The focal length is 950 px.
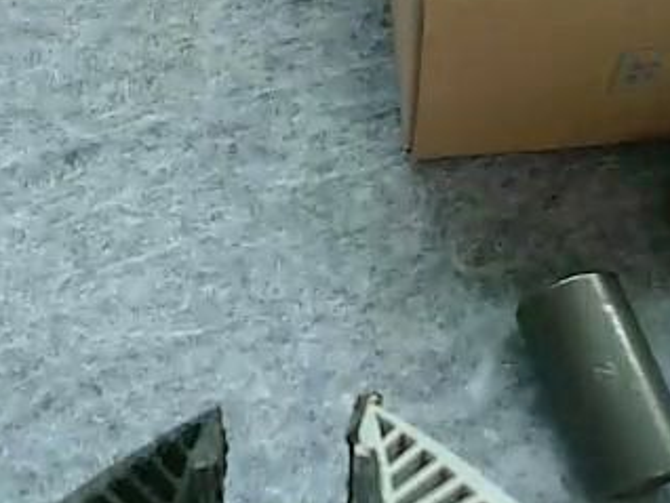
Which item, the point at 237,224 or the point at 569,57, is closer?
the point at 569,57

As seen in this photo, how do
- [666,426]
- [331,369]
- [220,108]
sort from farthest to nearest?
[220,108]
[331,369]
[666,426]

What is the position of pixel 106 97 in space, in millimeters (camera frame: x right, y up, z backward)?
(-48, 32, -198)

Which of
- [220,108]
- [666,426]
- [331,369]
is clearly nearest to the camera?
[666,426]

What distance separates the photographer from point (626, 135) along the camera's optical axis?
0.588ft

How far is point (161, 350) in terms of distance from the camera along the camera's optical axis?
0.17 meters

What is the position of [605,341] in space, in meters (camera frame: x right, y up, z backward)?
(0.043, -0.014, -0.154)

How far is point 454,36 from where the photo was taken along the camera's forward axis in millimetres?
148

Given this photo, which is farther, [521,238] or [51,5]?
[51,5]

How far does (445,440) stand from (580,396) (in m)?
0.03

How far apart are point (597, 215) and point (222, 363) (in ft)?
0.24

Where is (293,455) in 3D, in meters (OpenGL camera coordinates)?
(-0.007, -0.036, -0.164)

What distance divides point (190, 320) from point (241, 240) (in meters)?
0.02

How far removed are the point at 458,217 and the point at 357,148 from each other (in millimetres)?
25

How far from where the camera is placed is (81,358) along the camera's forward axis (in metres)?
0.17

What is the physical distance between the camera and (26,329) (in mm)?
178

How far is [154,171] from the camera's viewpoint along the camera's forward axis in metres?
0.19

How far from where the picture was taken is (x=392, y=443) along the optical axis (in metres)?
0.12

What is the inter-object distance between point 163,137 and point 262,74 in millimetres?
24

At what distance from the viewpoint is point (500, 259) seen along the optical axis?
177mm

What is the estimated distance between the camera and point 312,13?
0.20 m

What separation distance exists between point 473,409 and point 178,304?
0.06 metres
